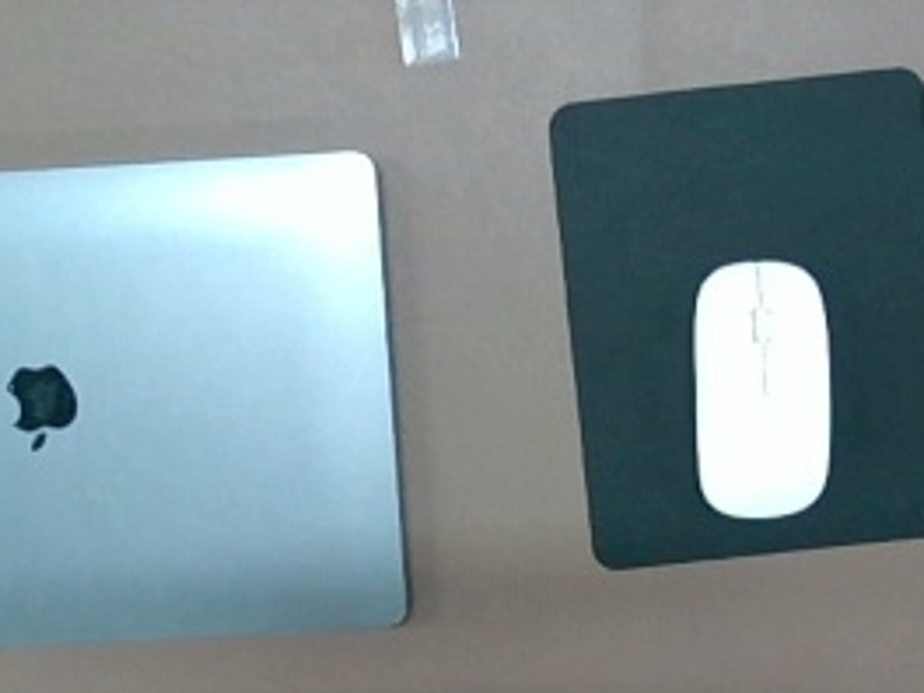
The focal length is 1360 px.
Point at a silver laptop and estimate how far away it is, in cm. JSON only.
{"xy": [47, 404], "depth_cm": 59.5}
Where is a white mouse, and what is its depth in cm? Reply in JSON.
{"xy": [761, 316], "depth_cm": 59.2}
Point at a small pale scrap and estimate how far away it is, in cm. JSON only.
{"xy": [428, 15], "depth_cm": 57.9}
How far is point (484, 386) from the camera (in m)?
0.60
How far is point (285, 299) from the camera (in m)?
0.59
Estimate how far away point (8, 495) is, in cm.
60.1
